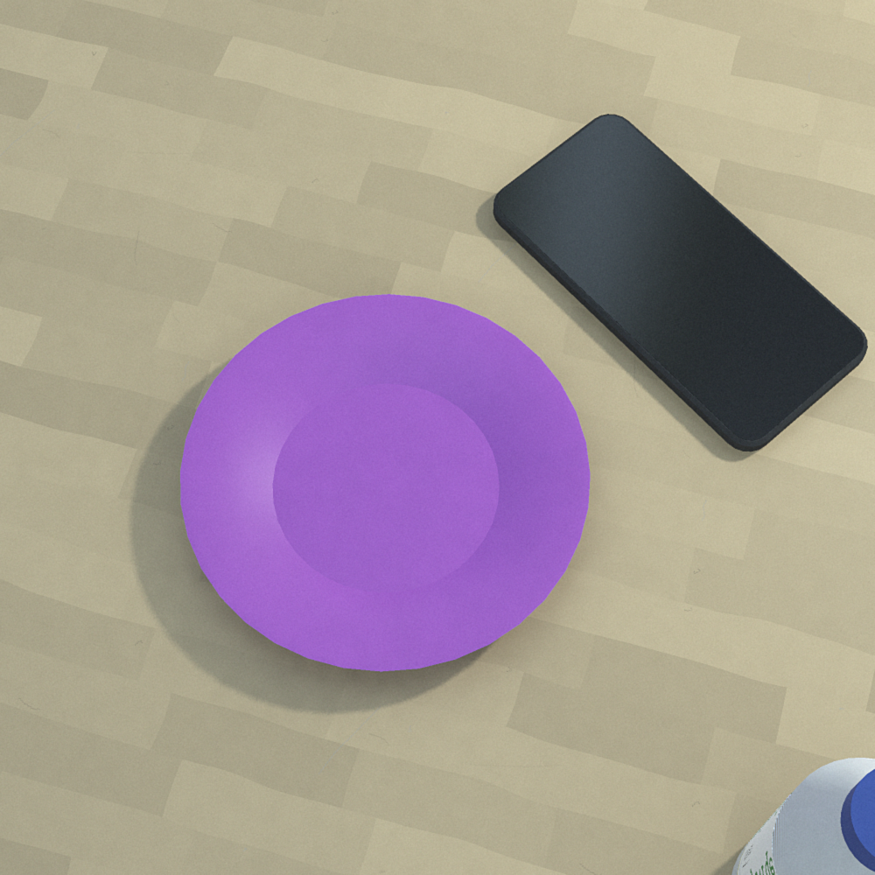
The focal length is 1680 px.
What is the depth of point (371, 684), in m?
0.633
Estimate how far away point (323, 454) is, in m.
0.668
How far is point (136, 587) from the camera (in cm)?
64.8
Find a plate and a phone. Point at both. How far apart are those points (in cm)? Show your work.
Plate: pixel (385, 482), depth: about 66.3 cm
Phone: pixel (681, 281), depth: about 69.7 cm
Offset across the image: about 14.7 cm
Depth offset = 69.7 - 66.3 = 3.4 cm
Total distance = sqrt(offset across the image^2 + depth offset^2) = sqrt(14.7^2 + 3.4^2) = 15.1 cm
